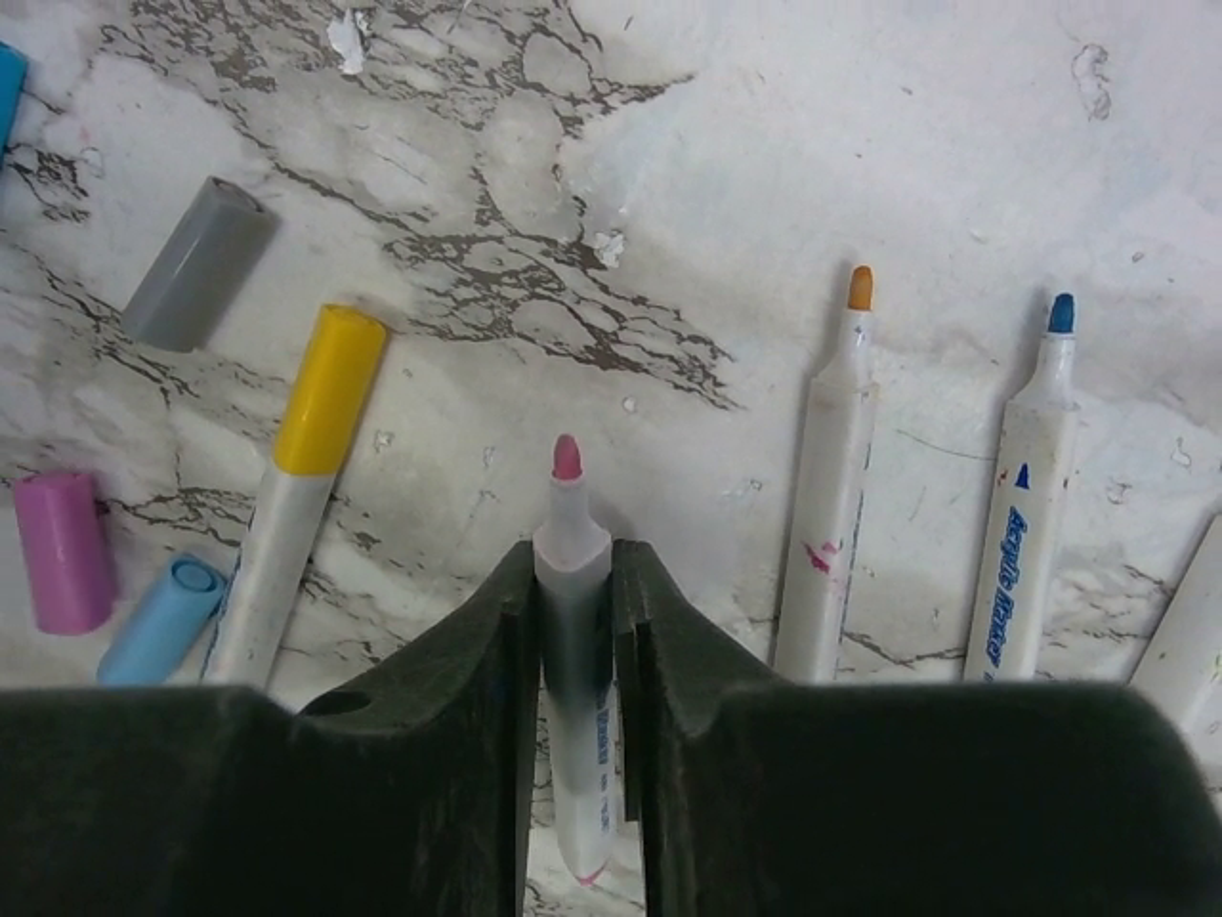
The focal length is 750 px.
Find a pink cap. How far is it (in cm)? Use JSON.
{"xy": [58, 516], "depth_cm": 14.3}
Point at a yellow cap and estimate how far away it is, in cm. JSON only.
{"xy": [340, 358], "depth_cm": 13.3}
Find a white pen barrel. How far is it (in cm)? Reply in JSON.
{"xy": [291, 505], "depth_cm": 14.0}
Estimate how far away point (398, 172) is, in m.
0.132
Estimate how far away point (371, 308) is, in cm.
13.9
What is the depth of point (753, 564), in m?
0.154
